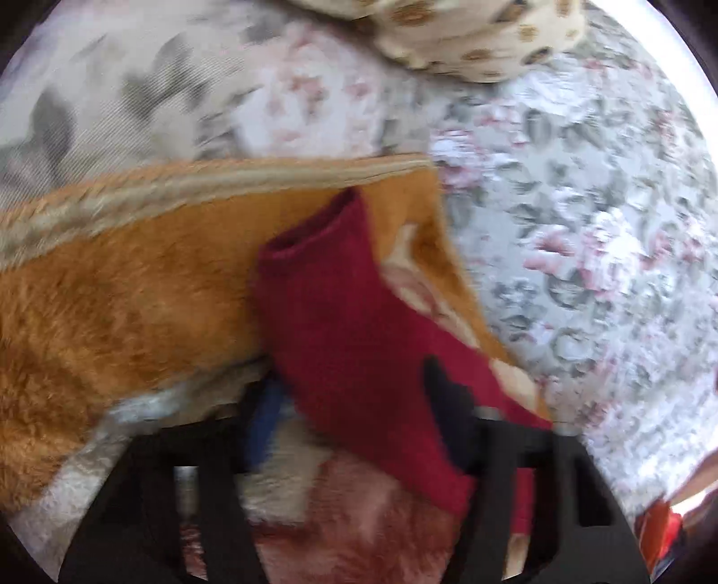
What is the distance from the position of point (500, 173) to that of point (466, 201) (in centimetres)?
4.8

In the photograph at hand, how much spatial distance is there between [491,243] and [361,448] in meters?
0.249

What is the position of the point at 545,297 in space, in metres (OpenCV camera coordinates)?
(0.215, 0.004, 0.260)

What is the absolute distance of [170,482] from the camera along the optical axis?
42 millimetres

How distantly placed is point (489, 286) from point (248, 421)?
279mm

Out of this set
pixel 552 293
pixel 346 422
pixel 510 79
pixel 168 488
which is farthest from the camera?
pixel 552 293

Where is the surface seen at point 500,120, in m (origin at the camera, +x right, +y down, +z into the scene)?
(0.147, -0.176, 0.211)

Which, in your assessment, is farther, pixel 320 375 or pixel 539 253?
pixel 539 253

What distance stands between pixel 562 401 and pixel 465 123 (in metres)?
0.373

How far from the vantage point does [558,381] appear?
0.281 metres

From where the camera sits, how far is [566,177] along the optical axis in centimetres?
21.5

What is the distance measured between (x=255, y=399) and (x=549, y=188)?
312mm

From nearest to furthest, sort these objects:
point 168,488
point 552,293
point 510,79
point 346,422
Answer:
point 168,488, point 346,422, point 510,79, point 552,293

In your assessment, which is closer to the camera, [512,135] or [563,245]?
[512,135]

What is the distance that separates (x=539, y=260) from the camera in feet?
0.821

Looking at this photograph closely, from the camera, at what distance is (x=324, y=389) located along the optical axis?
92mm

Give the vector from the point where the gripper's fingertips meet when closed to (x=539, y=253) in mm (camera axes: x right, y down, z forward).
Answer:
(197, -79, 118)

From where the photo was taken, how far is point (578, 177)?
0.211 m

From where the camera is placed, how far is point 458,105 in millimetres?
213

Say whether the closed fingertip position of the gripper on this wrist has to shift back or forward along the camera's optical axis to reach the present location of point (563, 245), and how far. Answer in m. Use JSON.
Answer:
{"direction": "forward", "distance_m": 0.106}

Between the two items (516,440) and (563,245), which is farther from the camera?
(563,245)

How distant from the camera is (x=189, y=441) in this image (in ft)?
0.181

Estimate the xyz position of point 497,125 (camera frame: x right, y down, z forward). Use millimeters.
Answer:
(143, -170, 214)

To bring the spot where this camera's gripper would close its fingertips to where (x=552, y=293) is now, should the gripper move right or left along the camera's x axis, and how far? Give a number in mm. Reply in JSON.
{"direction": "right", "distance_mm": 222}

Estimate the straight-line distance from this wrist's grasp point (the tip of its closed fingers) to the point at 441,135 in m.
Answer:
0.228

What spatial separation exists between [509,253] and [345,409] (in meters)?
0.252

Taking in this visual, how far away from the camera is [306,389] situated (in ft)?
0.299
